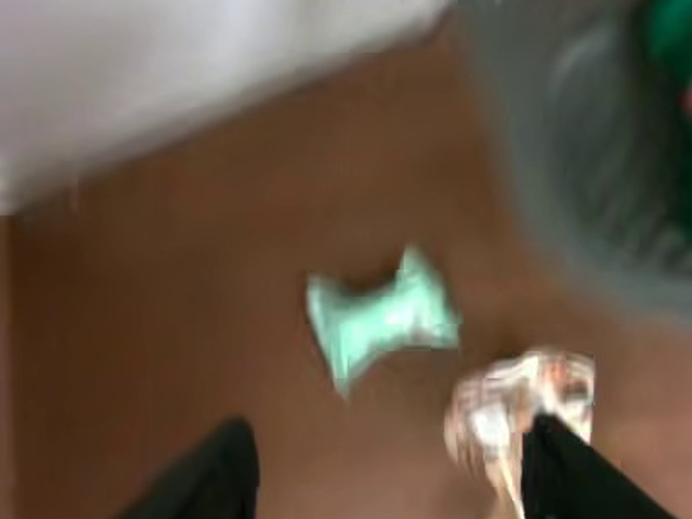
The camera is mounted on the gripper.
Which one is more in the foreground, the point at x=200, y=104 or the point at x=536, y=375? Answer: The point at x=536, y=375.
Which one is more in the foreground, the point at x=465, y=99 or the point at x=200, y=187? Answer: The point at x=465, y=99.
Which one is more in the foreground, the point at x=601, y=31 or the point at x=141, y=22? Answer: The point at x=601, y=31.
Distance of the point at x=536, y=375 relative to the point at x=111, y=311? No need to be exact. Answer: 0.49 meters.
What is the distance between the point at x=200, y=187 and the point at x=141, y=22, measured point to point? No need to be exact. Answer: 0.19 meters.
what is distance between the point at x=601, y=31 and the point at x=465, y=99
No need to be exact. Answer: 0.15 meters.
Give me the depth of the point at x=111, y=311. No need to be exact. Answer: 0.67 meters.
